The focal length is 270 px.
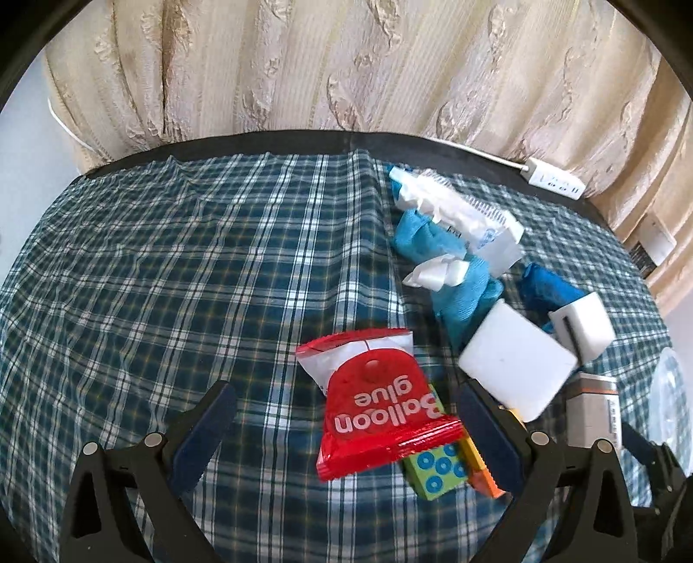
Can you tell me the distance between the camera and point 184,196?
8.98 inches

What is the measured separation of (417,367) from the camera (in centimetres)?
12.0

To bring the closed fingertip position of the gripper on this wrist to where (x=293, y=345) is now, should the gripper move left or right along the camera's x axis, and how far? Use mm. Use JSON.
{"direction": "left", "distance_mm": 33}

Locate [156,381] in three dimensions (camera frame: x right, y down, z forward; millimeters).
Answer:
(-120, 48, 130)

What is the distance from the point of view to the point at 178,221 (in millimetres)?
210

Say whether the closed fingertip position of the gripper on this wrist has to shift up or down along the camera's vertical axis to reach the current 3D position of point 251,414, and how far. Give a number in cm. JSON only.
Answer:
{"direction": "down", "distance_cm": 2.6}

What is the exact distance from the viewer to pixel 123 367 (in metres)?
0.13

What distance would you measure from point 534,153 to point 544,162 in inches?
1.18

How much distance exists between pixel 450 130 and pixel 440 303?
347 millimetres

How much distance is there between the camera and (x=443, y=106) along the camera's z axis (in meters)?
0.30

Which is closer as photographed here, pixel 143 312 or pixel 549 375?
pixel 549 375

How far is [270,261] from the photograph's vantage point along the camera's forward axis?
0.628ft

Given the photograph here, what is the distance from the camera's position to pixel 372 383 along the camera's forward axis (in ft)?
0.39

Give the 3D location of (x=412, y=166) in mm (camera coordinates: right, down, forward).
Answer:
(83, -177, 303)

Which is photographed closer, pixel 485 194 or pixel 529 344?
pixel 529 344

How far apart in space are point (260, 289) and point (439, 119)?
0.37 meters

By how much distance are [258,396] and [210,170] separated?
10.88 inches

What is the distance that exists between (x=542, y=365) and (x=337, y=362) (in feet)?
0.35

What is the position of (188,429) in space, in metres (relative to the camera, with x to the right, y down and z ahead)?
(-0.050, 0.039, 0.065)

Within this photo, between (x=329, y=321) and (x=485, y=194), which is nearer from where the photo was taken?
(x=329, y=321)

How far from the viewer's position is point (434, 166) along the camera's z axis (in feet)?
1.03

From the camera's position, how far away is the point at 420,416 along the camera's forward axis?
102 mm

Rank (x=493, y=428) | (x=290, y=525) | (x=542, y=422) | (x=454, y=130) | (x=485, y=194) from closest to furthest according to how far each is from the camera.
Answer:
(x=493, y=428) < (x=290, y=525) < (x=542, y=422) < (x=485, y=194) < (x=454, y=130)

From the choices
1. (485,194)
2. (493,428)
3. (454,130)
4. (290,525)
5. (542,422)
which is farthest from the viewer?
(454,130)

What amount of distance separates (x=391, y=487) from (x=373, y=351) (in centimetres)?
7.6

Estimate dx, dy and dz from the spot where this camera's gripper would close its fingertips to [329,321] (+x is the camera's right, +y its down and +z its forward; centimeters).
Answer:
(-1.1, -2.4, 3.1)

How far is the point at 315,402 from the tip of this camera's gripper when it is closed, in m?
0.03
